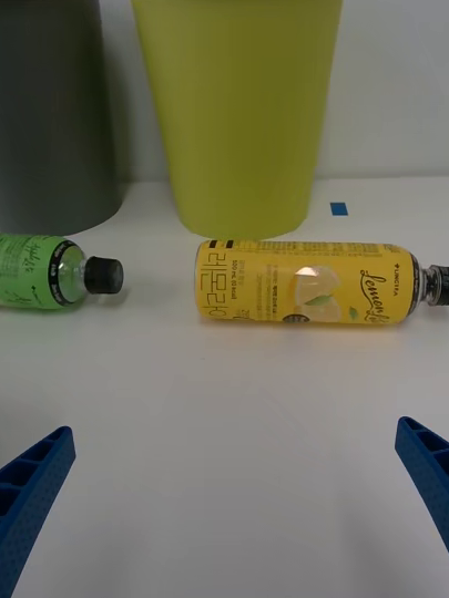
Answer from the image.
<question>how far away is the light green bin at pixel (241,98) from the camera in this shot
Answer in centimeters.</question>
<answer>Approximately 38.2 centimeters.</answer>
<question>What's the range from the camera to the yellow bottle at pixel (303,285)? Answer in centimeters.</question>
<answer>The depth is 32.1 centimeters.</answer>
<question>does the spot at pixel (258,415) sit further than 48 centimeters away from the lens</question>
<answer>no</answer>
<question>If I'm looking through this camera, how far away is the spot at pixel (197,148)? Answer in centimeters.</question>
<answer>Estimated at 42.2 centimeters.</answer>
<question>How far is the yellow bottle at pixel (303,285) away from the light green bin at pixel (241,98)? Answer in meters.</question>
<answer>I'd say 0.182 meters.</answer>
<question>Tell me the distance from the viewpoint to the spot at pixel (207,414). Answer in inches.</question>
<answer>About 11.3 inches.</answer>
